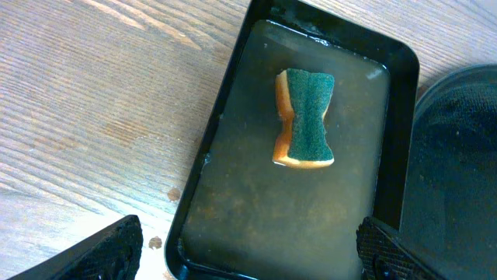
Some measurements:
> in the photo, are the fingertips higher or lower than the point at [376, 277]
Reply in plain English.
The fingertips are higher in the photo.
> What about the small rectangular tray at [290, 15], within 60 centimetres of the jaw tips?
yes
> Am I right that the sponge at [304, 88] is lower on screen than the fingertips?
No.
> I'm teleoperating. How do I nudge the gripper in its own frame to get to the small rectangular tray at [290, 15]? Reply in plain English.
You'd move 4.2 centimetres right, 7.4 centimetres up and 22.7 centimetres forward.
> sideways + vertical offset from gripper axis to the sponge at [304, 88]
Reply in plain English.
5.1 centimetres right and 1.1 centimetres up.
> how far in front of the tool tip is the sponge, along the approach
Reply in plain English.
It's 16.7 centimetres.
